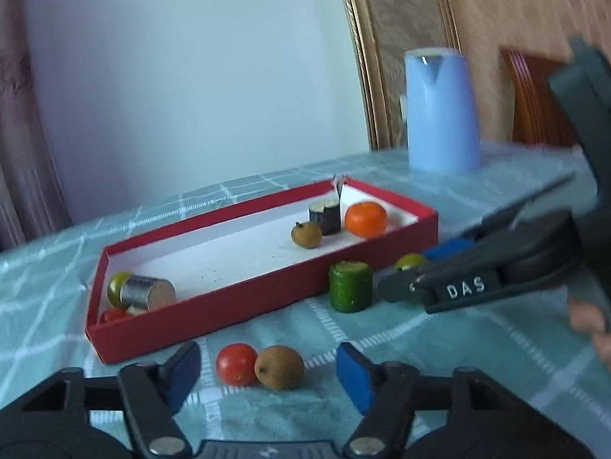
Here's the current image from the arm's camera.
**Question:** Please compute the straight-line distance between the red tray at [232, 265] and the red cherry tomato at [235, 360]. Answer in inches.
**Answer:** Measured in 3D, the distance from the red tray at [232, 265] to the red cherry tomato at [235, 360] is 6.3 in.

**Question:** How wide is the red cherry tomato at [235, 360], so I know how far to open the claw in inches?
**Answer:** The span of the red cherry tomato at [235, 360] from edge to edge is 0.8 in.

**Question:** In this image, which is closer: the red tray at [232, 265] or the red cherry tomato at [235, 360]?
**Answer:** Between the red tray at [232, 265] and the red cherry tomato at [235, 360], the one more in the foreground is the red cherry tomato.

